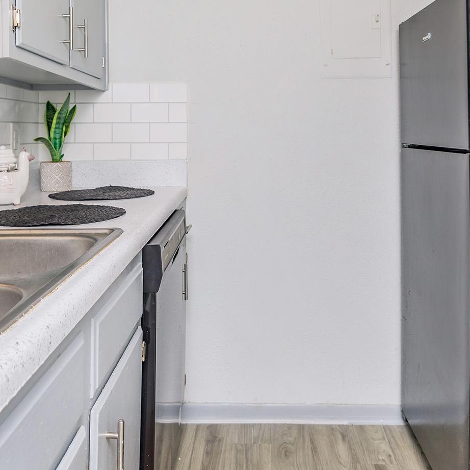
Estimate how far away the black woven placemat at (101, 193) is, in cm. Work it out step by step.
Edge pixels: (49, 195), (153, 191)
Actual span: about 38.2 cm
Span in pixels = sqrt((153 - 49)^2 + (195 - 191)^2) = 104 px
Focal length: about 580 px
Depth = focal length * actual span / span in pixels = 580 * 38.2 / 104 = 213.0 cm
